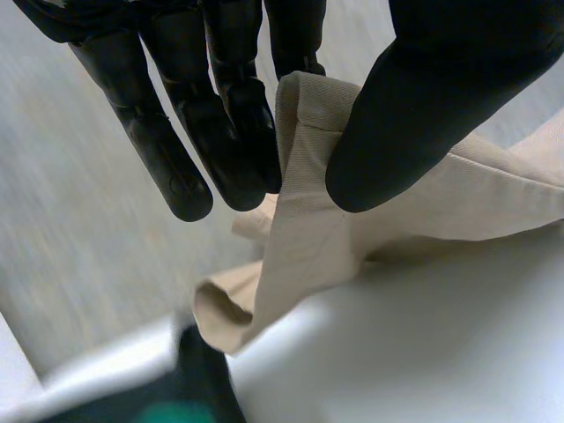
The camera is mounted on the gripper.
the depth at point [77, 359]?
60.2 cm
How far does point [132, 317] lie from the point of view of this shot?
61.9 cm
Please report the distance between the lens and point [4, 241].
55.5 cm
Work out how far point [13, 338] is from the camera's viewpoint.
56.7 cm
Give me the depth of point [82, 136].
56.8 cm
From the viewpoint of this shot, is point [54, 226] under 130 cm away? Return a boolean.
true
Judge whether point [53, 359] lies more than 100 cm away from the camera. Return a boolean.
false
